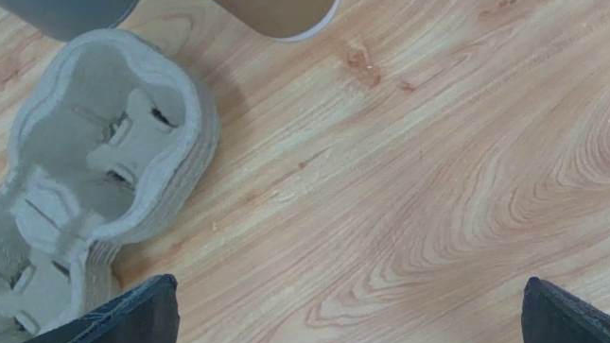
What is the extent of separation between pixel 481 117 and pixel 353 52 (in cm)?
8.7

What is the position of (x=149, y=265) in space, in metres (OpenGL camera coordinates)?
(-0.096, -0.059, -0.388)

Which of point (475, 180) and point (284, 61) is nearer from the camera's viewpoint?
point (475, 180)

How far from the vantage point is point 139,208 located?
323 mm

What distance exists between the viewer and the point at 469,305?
0.32 meters

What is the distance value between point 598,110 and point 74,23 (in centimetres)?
32.6

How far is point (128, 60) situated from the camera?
346 mm

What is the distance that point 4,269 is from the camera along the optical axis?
38.0cm

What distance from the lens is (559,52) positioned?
1.092 ft

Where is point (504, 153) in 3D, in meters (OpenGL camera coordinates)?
(0.110, 0.010, -0.332)

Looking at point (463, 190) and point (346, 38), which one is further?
point (346, 38)

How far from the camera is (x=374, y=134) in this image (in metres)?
0.36

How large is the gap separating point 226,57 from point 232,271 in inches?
5.33

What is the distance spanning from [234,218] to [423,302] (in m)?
0.12

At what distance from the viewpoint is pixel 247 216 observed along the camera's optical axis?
14.70 inches

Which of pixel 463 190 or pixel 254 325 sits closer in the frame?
pixel 463 190

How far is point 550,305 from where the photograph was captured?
121 mm

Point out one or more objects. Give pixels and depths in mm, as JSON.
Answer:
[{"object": "pulp cup carrier", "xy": [64, 197], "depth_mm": 339}]
